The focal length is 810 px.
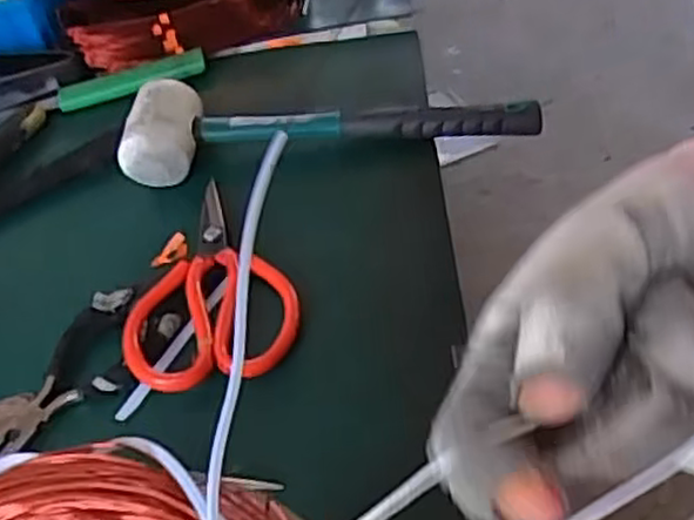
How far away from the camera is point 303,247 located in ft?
1.719

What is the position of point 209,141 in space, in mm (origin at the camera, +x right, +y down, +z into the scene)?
(-93, -82, 573)

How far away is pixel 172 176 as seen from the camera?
561 millimetres

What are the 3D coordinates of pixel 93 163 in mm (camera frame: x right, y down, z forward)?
(-179, -69, 604)

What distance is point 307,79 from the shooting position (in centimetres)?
67.5

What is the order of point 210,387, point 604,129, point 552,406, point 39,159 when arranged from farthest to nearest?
point 604,129 > point 39,159 > point 210,387 > point 552,406

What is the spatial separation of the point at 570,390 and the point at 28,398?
36.5cm

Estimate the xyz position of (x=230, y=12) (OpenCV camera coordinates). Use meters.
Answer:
(-0.094, -0.206, 0.682)

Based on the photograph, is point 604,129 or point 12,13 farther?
point 604,129

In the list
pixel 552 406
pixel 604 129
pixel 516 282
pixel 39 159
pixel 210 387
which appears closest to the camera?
pixel 552 406

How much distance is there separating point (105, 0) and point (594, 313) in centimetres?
62.5

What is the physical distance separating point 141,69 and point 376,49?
7.41 inches

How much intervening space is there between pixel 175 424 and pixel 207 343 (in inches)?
1.78

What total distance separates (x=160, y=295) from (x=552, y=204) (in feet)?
3.943

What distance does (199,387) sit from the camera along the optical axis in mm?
441

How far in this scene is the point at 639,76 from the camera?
1.753m

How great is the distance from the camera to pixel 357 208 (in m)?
0.557

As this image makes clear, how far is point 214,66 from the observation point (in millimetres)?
662

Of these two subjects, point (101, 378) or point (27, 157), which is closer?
point (101, 378)

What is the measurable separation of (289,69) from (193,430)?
33.8 centimetres

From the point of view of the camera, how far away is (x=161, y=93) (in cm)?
56.2

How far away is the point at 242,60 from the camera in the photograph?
2.180ft
